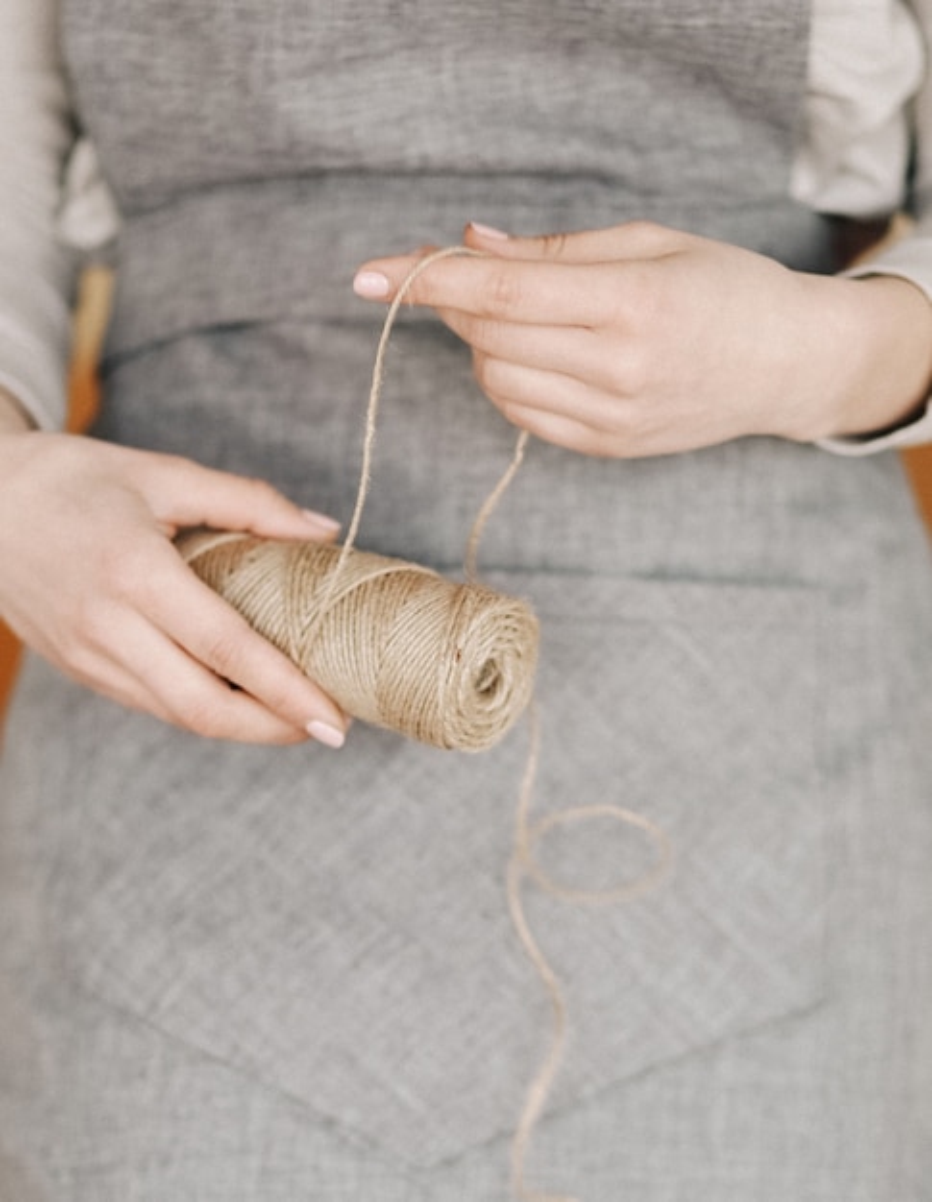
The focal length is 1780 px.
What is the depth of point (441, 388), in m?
0.558
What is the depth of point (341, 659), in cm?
50.6
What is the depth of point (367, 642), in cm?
50.0
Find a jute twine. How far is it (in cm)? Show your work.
Position in the image: (385, 634)
Edges: (185, 550), (527, 699)
Apparent size = √((527 - 185)² + (699 - 550)²) = 373 px
True size ≈ 10.5 cm
Depth = focal length × true size / apparent size = 1780 × 10.5 / 373 = 50.1 cm
